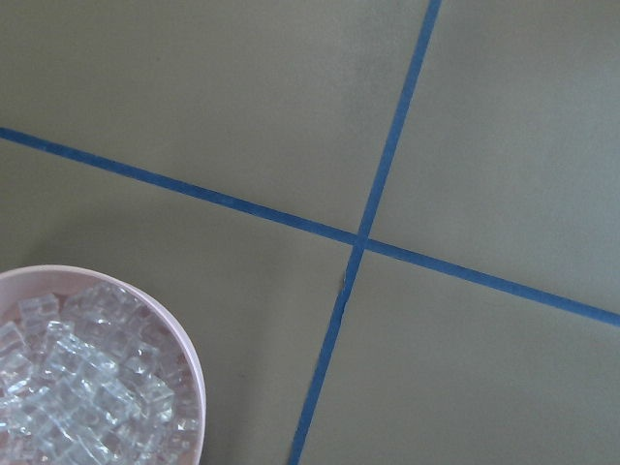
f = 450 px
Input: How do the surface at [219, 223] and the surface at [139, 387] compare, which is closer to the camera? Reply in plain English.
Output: Of the surface at [219, 223] and the surface at [139, 387], the one in front from the camera's view is the surface at [139, 387].
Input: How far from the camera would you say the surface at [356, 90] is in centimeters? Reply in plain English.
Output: From where the picture was taken, the surface at [356, 90] is about 39.7 centimeters away.
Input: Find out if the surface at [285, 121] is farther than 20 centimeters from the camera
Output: Yes.
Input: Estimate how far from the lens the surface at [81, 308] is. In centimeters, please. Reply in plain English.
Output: Judging by eye, the surface at [81, 308] is 34.0 centimeters from the camera.
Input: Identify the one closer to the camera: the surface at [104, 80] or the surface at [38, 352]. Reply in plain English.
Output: For the surface at [104, 80] versus the surface at [38, 352], closer to the camera is the surface at [38, 352].
